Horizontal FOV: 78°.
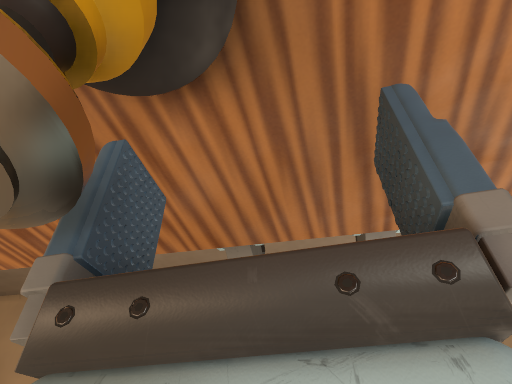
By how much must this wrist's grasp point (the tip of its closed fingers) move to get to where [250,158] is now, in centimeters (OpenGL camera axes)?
(-0.4, 0.6, -8.3)

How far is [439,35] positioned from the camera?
15.2cm

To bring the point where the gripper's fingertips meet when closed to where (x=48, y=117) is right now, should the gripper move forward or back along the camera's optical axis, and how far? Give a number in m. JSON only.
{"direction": "back", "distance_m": 0.077}

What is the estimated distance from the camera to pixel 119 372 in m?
0.061

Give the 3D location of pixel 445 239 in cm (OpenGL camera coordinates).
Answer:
(3.7, -0.9, -6.2)

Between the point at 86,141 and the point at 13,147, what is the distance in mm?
12

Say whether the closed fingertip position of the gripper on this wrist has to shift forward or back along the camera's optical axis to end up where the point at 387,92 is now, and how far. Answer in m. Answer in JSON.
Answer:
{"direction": "back", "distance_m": 0.024}

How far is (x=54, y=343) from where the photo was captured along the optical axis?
0.066 metres

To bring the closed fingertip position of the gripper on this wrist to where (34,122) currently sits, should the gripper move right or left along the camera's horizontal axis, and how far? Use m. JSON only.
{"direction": "left", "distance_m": 0.037}

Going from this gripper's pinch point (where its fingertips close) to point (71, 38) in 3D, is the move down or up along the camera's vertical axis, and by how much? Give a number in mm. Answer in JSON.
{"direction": "up", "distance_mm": 25}

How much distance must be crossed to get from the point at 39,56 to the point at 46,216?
36 mm

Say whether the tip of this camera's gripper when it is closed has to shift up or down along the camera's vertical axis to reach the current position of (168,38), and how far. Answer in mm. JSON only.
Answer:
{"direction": "up", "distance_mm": 49}

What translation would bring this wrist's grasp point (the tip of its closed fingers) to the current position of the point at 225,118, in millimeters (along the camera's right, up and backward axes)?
(-18, 27, -60)

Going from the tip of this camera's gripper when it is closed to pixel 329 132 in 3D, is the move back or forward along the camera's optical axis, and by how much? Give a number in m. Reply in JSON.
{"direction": "forward", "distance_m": 0.066}

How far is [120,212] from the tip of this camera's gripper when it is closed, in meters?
0.056

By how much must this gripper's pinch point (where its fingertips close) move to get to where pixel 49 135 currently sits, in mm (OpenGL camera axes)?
(-36, -7, 75)

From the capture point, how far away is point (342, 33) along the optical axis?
0.499ft

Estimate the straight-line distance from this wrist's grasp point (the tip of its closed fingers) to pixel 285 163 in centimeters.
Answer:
8.8

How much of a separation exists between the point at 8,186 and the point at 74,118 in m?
0.018

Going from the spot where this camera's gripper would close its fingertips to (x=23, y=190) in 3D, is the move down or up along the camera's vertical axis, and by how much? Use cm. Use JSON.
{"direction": "down", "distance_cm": 1.6}
